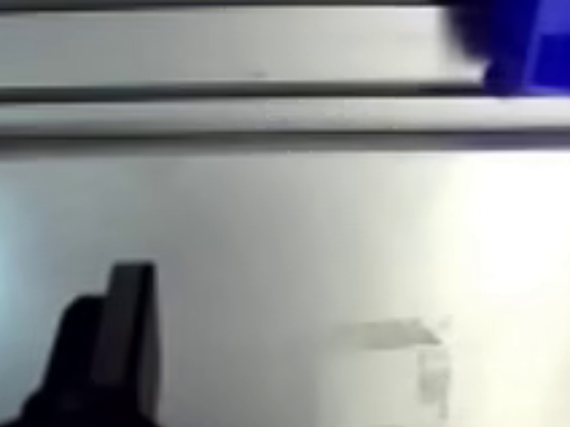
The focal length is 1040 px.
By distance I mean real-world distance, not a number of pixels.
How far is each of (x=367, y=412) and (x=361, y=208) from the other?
0.451ft

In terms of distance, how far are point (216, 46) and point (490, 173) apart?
0.163 metres

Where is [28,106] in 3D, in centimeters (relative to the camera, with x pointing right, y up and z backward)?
(-13.5, 5.6, -53.1)

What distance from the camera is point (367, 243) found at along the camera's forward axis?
0.568 meters

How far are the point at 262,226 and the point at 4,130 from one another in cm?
14.8

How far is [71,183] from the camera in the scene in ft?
1.777

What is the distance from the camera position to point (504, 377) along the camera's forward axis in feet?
2.017

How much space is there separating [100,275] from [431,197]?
0.186 meters

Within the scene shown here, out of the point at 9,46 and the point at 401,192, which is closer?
the point at 9,46

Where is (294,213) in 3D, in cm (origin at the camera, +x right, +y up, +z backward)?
(0.5, 0.0, -55.7)

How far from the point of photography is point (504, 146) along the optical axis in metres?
0.550

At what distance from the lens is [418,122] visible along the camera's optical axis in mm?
550

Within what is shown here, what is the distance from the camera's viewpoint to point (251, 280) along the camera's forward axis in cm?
57.3

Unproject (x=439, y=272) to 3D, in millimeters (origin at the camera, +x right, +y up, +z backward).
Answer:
(87, -34, -579)

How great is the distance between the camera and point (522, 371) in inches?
24.19

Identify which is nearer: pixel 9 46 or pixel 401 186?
pixel 9 46

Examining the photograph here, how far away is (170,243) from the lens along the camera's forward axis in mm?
561

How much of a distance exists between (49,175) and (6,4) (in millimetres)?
94

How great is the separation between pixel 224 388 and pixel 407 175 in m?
0.168

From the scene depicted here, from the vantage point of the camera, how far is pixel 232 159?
0.542 metres
